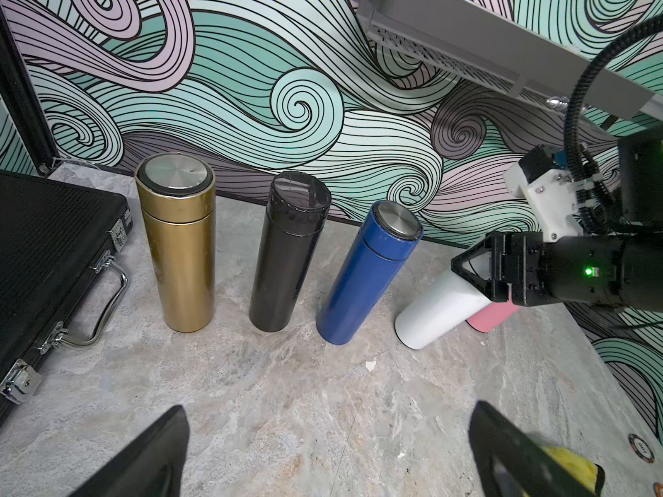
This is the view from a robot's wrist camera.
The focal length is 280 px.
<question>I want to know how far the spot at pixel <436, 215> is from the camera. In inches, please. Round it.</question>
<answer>28 inches</answer>
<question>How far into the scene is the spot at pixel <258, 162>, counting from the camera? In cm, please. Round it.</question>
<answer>58 centimeters</answer>
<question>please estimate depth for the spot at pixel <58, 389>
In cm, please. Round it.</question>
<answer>30 centimeters</answer>
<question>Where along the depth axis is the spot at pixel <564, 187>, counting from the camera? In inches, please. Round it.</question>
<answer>10 inches</answer>
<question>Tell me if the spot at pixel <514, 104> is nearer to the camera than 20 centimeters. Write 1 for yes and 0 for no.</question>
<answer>0</answer>
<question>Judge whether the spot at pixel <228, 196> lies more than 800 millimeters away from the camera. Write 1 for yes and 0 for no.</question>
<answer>0</answer>
